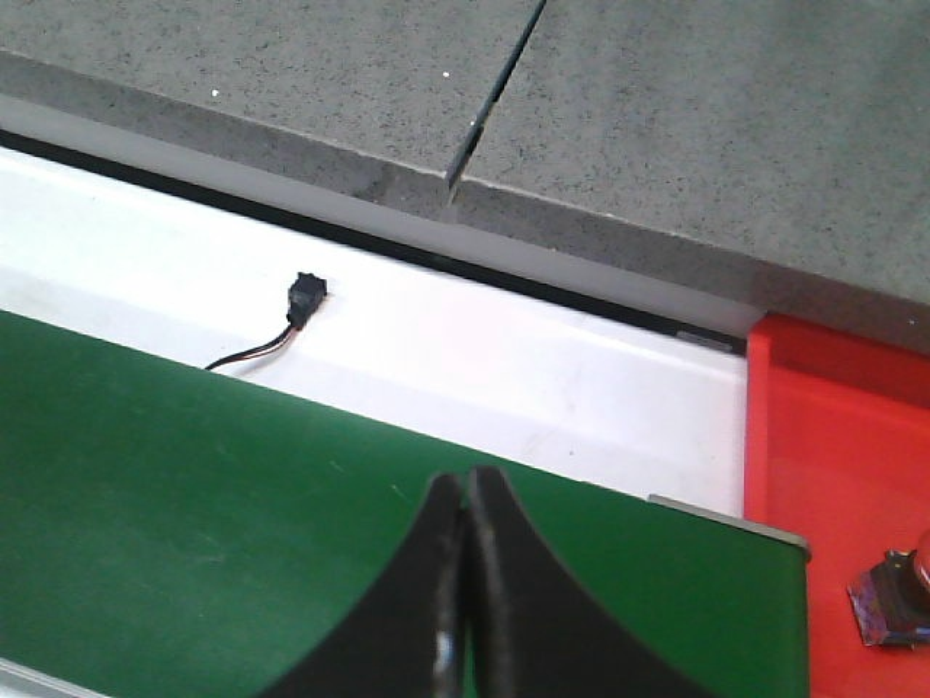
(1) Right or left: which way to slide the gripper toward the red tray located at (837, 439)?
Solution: Pretty sure it's right.
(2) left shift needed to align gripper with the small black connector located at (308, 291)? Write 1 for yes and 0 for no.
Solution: 1
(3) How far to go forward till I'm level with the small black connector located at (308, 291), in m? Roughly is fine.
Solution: 0.37 meters.
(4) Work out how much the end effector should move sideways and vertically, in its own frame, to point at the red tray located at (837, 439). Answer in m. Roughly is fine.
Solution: Aligning the claw with the red tray located at (837, 439) in the gripper's frame takes 0.24 meters to the right and 0.16 meters down.
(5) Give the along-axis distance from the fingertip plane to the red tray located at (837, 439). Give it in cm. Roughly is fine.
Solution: Roughly 32 centimeters.
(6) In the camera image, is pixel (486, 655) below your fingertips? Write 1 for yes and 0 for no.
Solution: 1.
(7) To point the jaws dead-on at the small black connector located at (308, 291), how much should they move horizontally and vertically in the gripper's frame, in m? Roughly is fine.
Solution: Go 0.11 meters to the left and 0.07 meters down.
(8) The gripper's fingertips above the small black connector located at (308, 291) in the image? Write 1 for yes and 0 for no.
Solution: 0.
